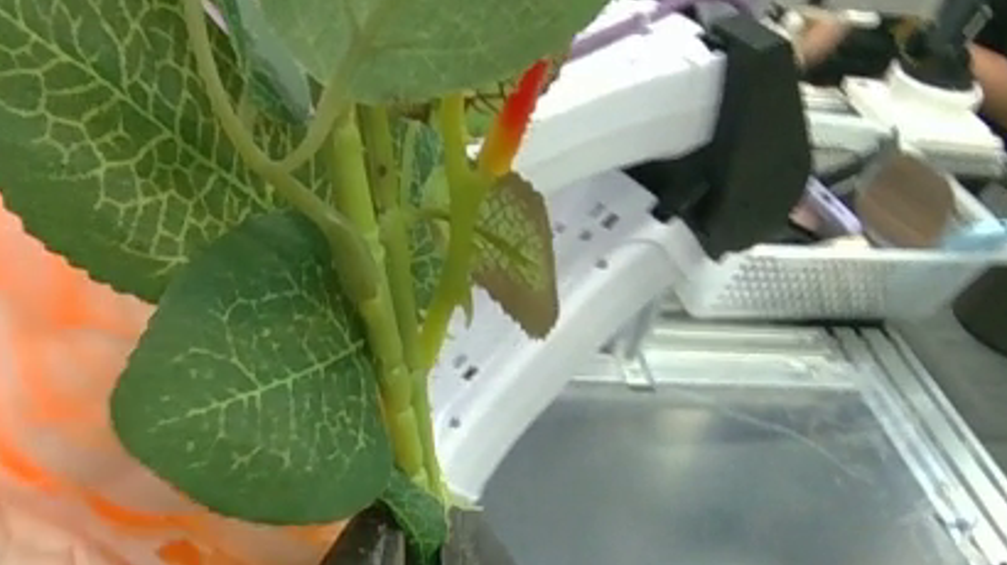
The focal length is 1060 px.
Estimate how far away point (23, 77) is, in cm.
10.4
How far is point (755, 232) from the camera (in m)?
0.541
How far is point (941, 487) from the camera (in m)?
0.859
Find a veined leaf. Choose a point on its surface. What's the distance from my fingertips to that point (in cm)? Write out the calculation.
Where the fingertips would meet: pixel (411, 522), depth ≈ 14.9 cm
Veined leaf: pixel (241, 401), depth ≈ 11.3 cm
Forward = object depth − fingertip depth = 11.3 − 14.9 = -3.6 cm
Right of the fingertips ≈ -1.7 cm
Down from the fingertips ≈ -1.7 cm
Straight-line distance = √(forward² + right² + down²) = √((-3.6)² + (-1.7)² + (-1.7)²) = 4.3 cm
